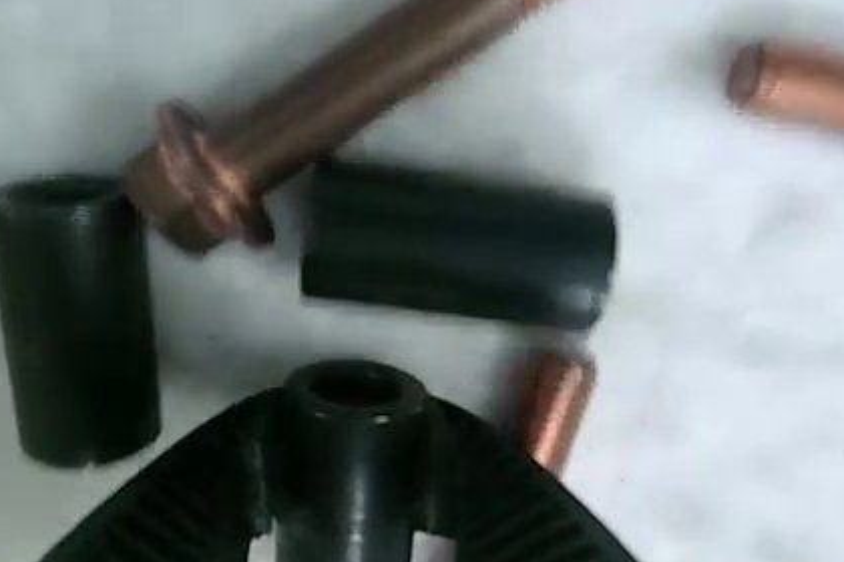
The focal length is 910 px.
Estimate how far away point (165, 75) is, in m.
0.12
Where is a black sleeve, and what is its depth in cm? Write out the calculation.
Location: (348, 510)
Edges: (267, 510), (436, 507)
Size in the image = √((436 − 267)² + (510 − 507)²) = 169 px
True size ≈ 2.2 cm
Distance from the camera = focal length × true size / size in the image = 910 × 2.2 / 169 = 11.8 cm
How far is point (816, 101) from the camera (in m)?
0.11
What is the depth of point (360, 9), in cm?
11.6
